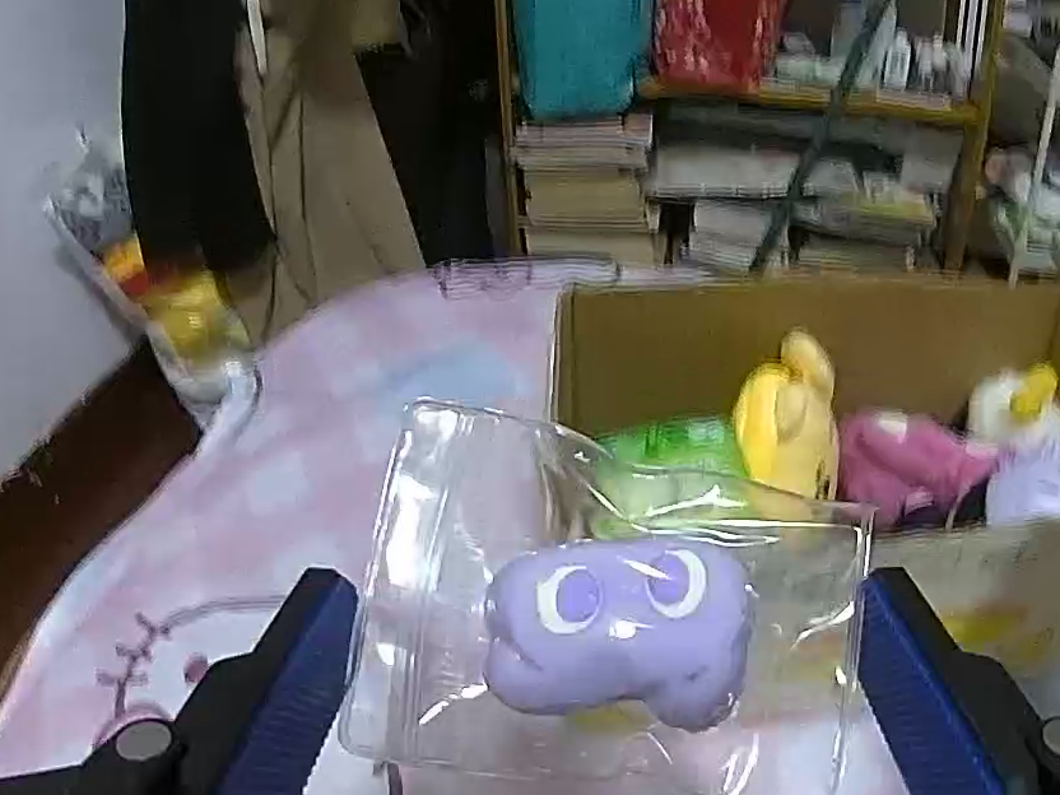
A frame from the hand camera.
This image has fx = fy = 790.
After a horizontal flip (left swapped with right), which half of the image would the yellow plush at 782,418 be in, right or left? left
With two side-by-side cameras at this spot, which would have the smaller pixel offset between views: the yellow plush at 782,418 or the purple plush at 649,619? the yellow plush
